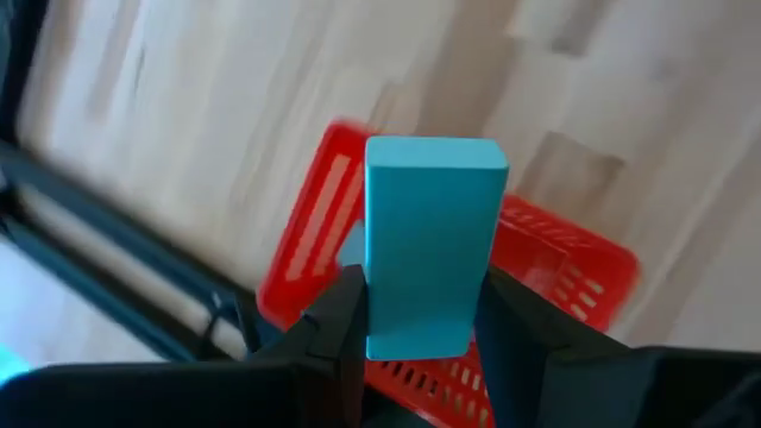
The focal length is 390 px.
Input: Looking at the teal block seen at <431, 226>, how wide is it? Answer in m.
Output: 0.029 m.
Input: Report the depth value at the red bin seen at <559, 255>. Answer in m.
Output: 0.214 m.
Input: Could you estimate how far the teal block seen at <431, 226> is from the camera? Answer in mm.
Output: 85 mm.
